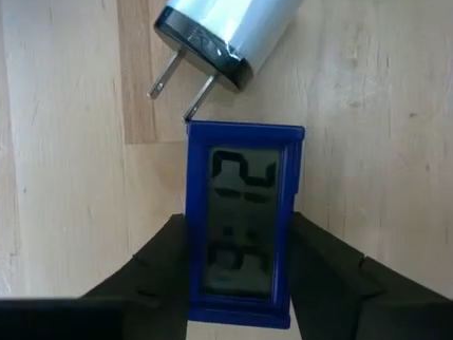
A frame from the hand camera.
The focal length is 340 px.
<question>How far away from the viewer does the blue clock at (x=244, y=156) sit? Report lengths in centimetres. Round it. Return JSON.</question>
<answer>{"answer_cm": 9}</answer>
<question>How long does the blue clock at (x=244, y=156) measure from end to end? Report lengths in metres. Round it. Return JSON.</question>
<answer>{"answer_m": 0.06}</answer>
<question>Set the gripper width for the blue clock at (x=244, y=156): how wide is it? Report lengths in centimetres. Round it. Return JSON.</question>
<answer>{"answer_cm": 3}</answer>
